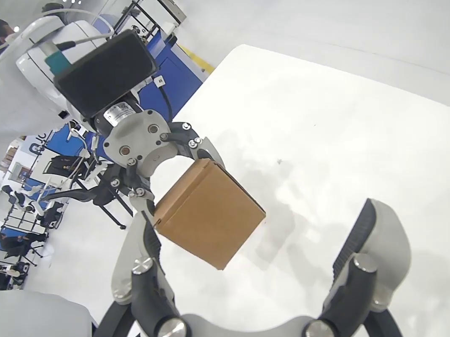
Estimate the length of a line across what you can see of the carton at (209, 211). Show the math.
Real size ≈ 8.2 cm
Opposite edges: (181, 247), (235, 180)
Size in pixels = √((235 − 181)² + (247 − 180)²) = 86 px
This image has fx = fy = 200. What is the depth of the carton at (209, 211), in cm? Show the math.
Depth = focal length × real size ÷ size in pixels = 200 × 8.2 ÷ 86 = 19.1 cm
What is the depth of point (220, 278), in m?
0.316
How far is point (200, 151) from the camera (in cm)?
22.4
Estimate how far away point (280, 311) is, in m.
0.243
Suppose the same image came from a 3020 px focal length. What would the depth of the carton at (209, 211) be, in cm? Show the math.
Depth = focal length × real size ÷ size in pixels = 3020 × 8.2 ÷ 86 = 288.0 cm
